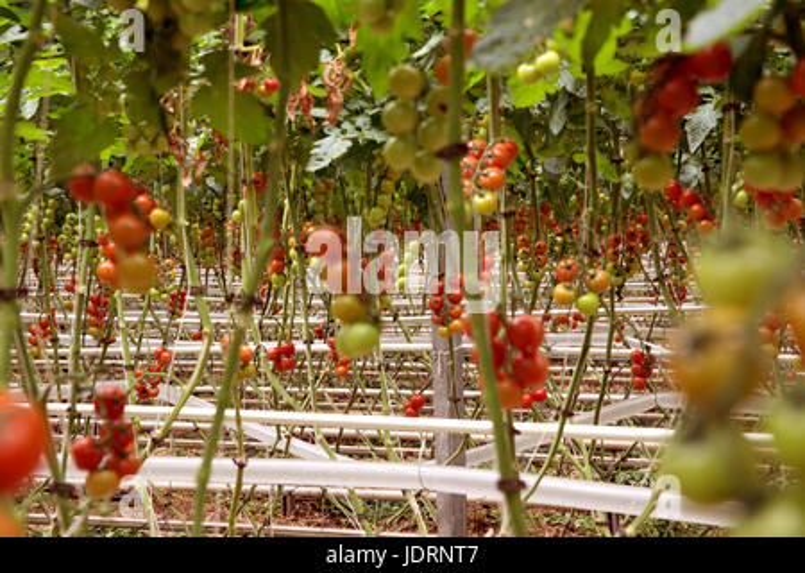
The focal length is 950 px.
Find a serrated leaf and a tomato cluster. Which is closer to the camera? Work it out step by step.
Serrated leaf: at (244, 113), depth ≈ 99.7 cm
Tomato cluster: at (671, 108), depth ≈ 74.1 cm
Compare the depths: 74.1 < 99.7
Answer: tomato cluster
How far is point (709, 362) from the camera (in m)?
0.555
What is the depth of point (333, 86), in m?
1.059
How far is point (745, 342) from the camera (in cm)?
54.7
